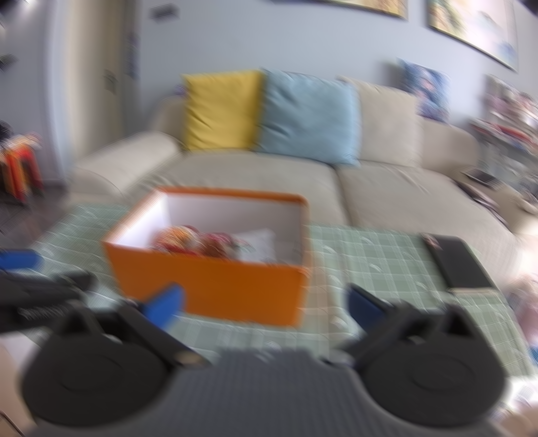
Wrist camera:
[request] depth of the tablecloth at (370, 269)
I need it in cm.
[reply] 46.9 cm.
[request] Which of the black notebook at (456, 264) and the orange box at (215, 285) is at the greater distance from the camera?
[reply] The black notebook.
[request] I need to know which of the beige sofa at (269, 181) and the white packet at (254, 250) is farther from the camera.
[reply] The beige sofa.
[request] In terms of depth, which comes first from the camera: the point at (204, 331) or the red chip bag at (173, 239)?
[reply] The point at (204, 331).
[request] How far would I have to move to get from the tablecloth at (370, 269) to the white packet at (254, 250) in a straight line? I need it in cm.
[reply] 24.2 cm.
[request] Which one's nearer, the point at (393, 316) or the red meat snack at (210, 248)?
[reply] The point at (393, 316).
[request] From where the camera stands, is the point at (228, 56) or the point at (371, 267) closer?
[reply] The point at (371, 267).
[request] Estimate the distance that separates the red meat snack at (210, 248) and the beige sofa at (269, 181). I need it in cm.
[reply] 42.2 cm.
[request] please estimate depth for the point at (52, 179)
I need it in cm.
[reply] 175.5 cm.
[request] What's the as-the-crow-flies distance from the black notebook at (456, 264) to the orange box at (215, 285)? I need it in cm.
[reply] 52.1 cm.
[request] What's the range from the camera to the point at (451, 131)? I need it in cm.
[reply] 108.6 cm.
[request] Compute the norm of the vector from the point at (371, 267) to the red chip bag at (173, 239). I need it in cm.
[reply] 39.0 cm.
